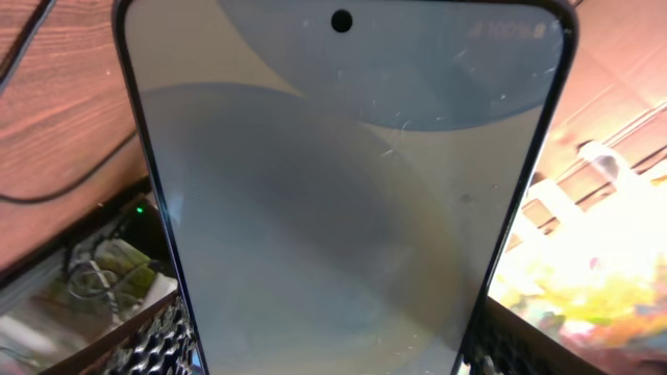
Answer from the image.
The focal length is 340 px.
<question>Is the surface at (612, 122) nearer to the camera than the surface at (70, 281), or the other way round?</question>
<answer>surface at (70, 281)</answer>
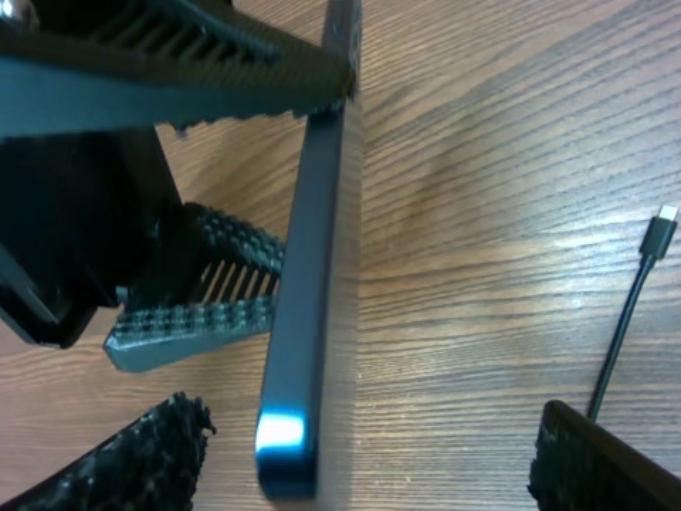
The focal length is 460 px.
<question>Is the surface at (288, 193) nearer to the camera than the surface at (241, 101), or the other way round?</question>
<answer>surface at (241, 101)</answer>
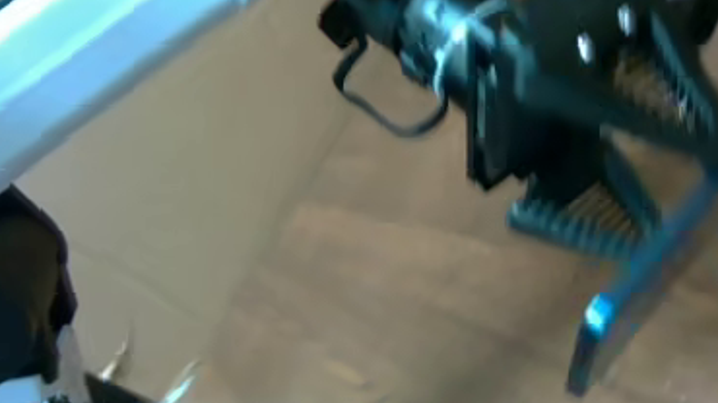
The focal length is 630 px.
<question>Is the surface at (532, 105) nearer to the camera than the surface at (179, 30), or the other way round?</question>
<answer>surface at (532, 105)</answer>
